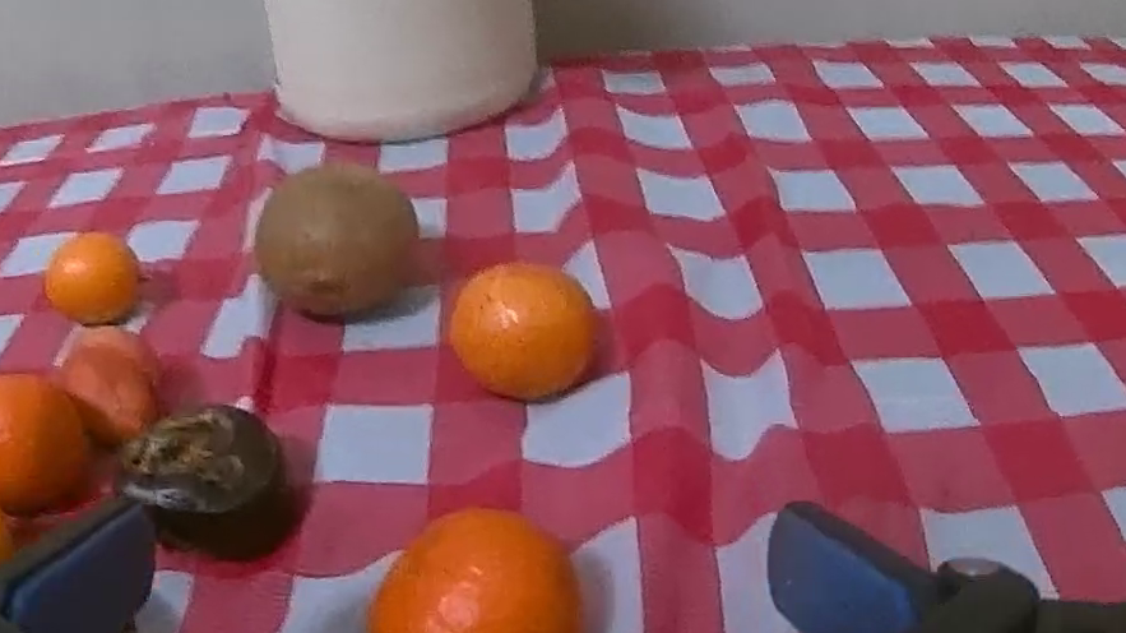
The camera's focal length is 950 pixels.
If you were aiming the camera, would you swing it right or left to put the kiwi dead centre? Left
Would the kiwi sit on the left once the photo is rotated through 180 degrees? No
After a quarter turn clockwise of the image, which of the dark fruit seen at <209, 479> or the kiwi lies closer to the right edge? The kiwi
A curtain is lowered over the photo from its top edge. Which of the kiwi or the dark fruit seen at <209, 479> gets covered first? The kiwi
